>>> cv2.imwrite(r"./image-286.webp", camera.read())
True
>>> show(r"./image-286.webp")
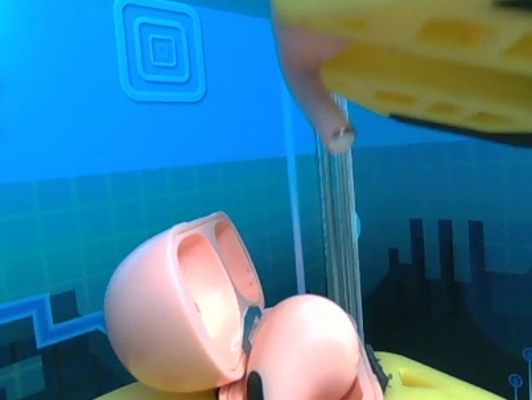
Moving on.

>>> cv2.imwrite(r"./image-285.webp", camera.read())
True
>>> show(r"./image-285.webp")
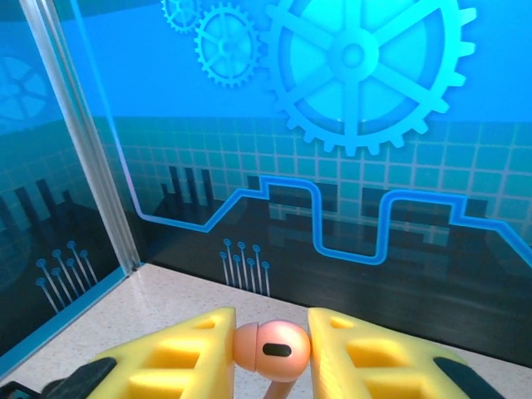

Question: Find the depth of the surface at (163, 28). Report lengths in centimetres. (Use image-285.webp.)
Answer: 56.3

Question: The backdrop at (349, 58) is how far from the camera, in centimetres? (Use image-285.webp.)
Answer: 45.5

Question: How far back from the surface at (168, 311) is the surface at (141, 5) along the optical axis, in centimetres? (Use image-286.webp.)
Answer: 50.3

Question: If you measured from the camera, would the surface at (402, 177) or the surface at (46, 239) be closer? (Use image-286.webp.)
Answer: surface at (46, 239)

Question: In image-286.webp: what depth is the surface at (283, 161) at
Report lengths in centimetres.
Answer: 73.0

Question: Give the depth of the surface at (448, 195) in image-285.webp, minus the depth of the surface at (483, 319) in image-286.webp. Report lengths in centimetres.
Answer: -19.3

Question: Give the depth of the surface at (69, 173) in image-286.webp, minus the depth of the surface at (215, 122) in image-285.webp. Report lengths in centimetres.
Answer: -8.8

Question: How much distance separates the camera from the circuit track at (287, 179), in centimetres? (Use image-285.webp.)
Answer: 58.8

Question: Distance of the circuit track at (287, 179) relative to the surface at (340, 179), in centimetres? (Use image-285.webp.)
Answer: 9.9

